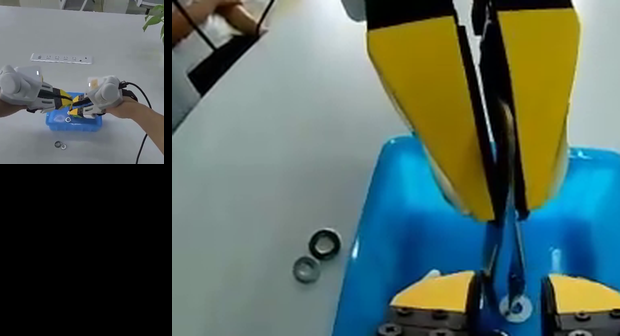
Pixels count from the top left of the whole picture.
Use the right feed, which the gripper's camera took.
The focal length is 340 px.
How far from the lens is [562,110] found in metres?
0.068

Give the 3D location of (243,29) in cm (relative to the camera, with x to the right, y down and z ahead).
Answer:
(-44.7, -34.4, 82.2)

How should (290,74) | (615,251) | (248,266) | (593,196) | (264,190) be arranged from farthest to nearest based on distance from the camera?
(290,74), (264,190), (248,266), (593,196), (615,251)

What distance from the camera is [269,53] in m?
0.358

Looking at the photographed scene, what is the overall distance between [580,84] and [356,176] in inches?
8.44

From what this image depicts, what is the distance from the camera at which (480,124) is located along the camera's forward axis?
0.234 ft

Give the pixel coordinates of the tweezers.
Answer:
(512, 251)

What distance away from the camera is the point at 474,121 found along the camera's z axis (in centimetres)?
7.0

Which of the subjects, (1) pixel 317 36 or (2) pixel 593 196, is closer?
(2) pixel 593 196

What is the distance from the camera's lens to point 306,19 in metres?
0.414

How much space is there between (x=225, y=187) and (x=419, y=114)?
0.207 metres

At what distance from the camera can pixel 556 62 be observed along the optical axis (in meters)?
0.068

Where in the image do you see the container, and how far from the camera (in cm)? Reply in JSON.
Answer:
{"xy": [617, 214], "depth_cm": 13.8}

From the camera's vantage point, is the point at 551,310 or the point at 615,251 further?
the point at 615,251

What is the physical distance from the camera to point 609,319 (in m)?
0.070

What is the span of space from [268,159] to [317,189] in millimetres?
53

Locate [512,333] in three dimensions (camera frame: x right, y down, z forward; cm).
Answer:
(4.8, 8.0, 14.2)

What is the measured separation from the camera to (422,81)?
7.2cm

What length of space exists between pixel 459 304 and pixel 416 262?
0.087 m
